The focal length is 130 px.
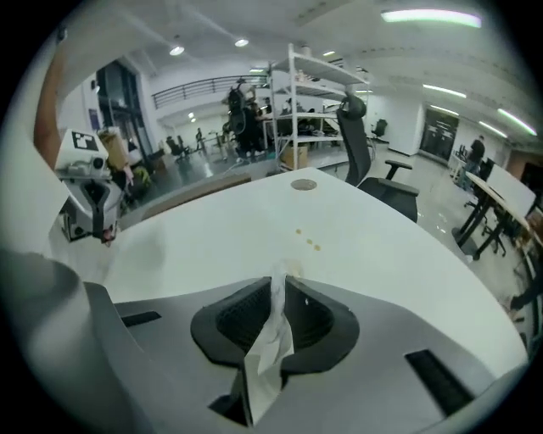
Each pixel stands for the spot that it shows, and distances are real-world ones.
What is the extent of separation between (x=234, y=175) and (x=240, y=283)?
2.215m

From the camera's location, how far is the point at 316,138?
1.851 meters

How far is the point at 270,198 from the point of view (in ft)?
0.810

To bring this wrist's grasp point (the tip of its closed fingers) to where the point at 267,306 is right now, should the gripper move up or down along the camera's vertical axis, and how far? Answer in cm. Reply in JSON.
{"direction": "down", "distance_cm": 2.2}

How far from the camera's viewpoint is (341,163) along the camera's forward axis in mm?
2470

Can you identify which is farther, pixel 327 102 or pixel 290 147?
pixel 327 102

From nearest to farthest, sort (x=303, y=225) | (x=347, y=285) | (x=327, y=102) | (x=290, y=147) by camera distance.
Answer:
1. (x=347, y=285)
2. (x=303, y=225)
3. (x=290, y=147)
4. (x=327, y=102)

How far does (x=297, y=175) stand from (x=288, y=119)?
7.015ft

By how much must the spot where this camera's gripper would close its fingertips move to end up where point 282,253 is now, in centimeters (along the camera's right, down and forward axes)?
(1.2, -0.8, 4.2)

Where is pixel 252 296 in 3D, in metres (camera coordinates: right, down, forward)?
(-0.017, 0.054, 0.077)

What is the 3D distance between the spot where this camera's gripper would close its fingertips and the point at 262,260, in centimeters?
3.9

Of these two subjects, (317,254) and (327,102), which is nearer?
(317,254)

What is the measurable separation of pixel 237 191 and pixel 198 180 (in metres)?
2.191

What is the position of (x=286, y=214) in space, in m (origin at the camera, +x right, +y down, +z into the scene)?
(0.014, -0.002, 0.205)

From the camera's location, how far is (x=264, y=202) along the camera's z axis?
9.46 inches

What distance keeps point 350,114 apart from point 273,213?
2.978 feet

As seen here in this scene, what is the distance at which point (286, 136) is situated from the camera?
6.451 feet

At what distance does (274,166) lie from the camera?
238.5 centimetres

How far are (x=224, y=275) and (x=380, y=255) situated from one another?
0.608 ft

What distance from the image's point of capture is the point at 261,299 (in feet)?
0.280

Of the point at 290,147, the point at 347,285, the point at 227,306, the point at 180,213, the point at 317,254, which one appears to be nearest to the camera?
the point at 227,306

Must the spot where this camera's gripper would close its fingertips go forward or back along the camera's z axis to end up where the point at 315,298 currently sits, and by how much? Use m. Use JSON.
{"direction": "back", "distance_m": 0.036}

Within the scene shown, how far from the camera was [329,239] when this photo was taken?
0.157 m

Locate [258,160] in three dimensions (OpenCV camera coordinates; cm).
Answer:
(-37.3, -105.5, 231.0)

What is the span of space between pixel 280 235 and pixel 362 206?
0.505 feet

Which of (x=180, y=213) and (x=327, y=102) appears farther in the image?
(x=327, y=102)

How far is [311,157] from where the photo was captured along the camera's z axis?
8.261ft
